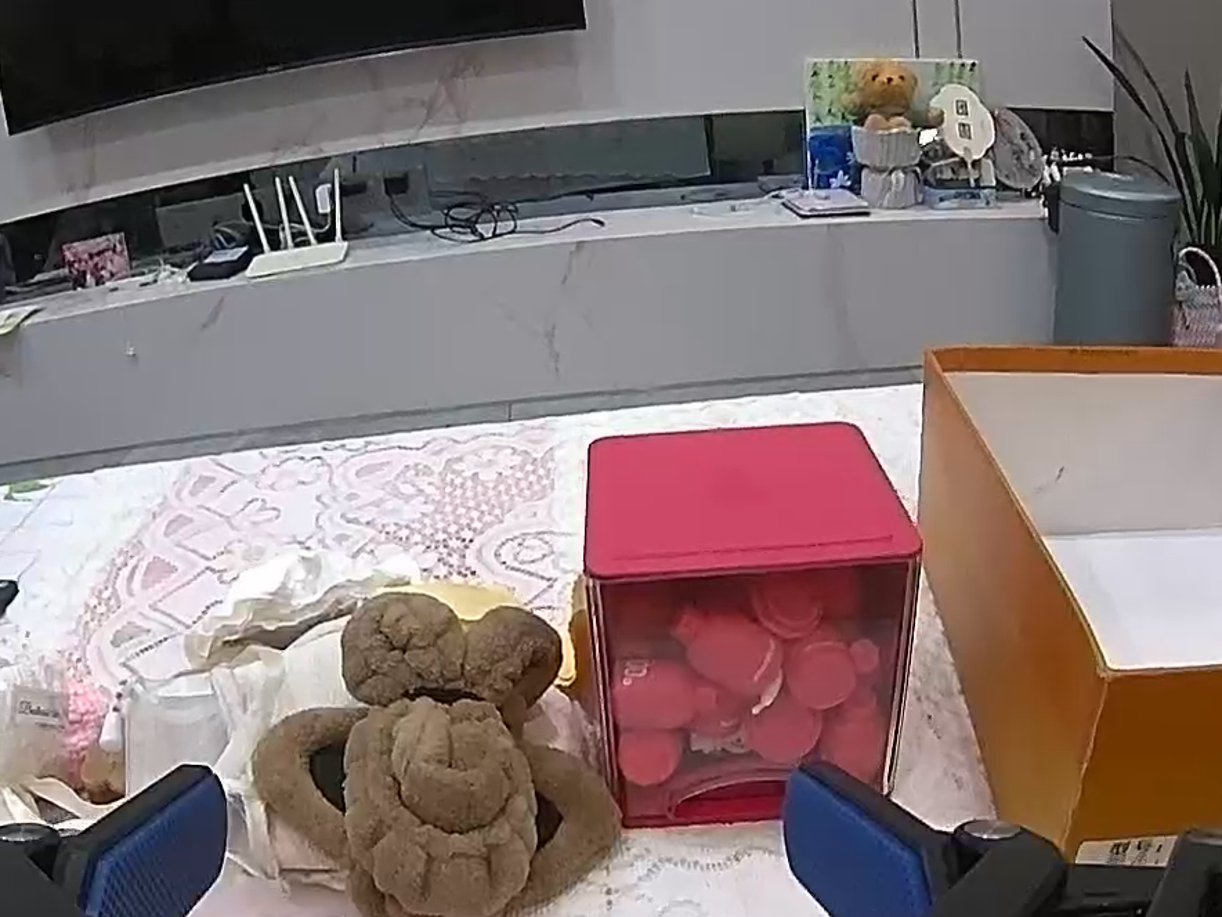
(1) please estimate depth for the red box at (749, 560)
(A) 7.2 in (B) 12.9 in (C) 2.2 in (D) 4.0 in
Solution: (B)
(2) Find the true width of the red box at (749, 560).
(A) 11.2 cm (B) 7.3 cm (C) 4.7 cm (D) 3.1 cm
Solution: (A)
